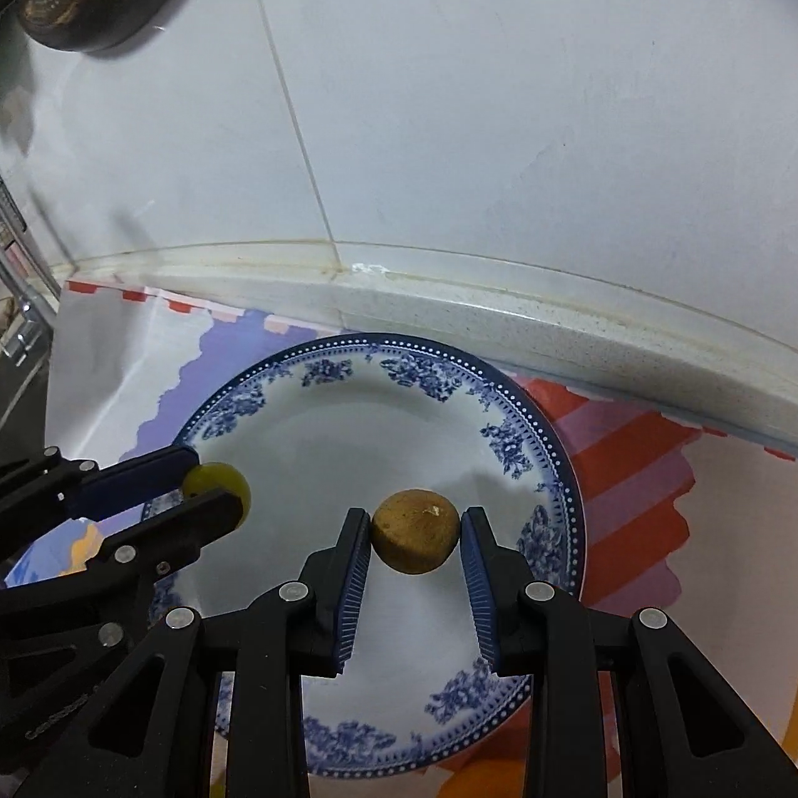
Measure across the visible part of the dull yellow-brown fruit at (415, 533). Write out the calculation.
Real size ≈ 2.7 cm
Edges: (415, 489), (415, 574)
Size in pixels = 574 − 489 = 85 px
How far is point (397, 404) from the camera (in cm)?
19.6
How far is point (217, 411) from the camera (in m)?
0.203
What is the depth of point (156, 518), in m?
0.100
